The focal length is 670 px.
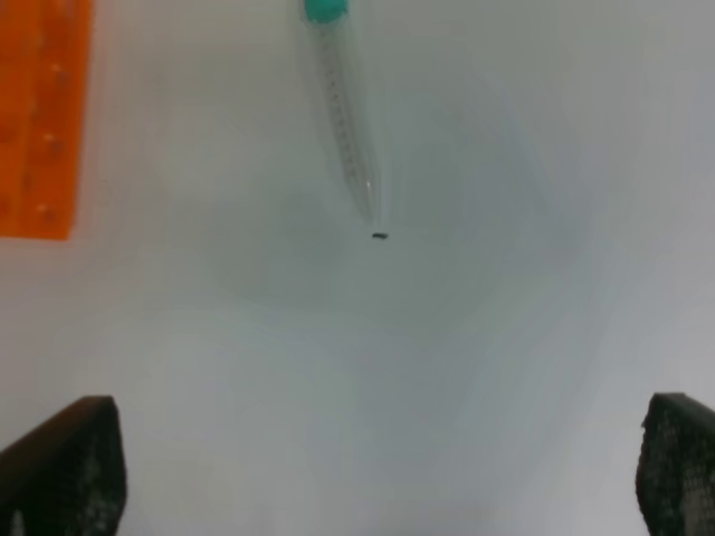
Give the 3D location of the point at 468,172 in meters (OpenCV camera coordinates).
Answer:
(0.059, -0.051, 0.347)

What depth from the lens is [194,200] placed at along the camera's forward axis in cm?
35.8

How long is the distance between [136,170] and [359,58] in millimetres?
132

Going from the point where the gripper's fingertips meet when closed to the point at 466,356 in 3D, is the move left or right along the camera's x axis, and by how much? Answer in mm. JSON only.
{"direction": "right", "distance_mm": 52}

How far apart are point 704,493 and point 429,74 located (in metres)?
0.29

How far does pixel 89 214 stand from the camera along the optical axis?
14.27 inches

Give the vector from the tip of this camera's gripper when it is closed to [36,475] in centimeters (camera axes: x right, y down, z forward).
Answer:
(-4.7, -0.4, -3.0)

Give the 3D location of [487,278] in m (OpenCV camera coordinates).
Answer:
(0.067, 0.003, 0.342)

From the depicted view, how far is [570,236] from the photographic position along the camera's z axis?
34.0 centimetres

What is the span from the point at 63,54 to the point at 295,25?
0.390ft

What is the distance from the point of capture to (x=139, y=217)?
360 mm

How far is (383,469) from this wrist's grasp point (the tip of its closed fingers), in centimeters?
23.2

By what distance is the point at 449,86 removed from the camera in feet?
1.15

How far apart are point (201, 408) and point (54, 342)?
8.7 cm

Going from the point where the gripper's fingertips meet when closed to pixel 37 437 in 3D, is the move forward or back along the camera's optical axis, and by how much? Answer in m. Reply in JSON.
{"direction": "back", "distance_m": 0.021}

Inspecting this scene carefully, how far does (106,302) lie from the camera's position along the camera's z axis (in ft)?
1.18

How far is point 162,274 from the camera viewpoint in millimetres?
357

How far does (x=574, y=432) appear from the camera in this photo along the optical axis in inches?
13.15

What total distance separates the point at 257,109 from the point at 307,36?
0.05 metres

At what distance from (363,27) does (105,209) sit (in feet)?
0.55

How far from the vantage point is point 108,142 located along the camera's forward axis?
0.36 meters

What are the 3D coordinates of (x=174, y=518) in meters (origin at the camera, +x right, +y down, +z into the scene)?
(-0.092, 0.126, 0.348)
